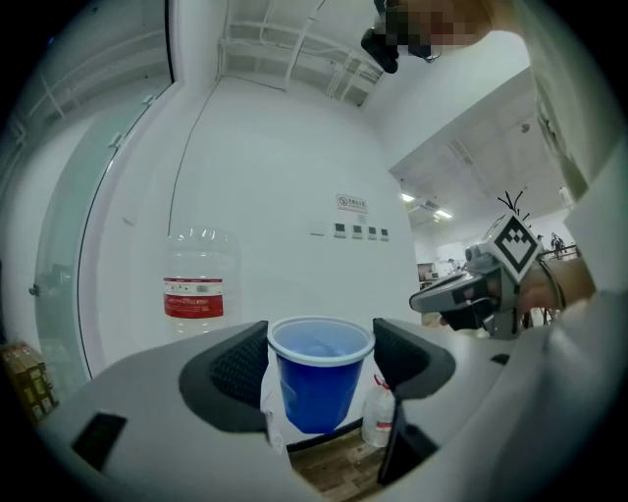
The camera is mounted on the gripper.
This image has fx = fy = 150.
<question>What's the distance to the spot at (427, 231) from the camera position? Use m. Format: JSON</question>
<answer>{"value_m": 5.092}</answer>
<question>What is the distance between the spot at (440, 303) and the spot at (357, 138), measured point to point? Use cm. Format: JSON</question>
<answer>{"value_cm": 160.5}</answer>
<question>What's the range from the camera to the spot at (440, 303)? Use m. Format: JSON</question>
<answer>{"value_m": 0.155}</answer>
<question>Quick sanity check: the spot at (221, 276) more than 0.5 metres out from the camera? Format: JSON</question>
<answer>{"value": false}</answer>
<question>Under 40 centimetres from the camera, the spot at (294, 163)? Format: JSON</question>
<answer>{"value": false}</answer>
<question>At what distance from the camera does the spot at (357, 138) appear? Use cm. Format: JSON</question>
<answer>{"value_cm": 122.3}</answer>
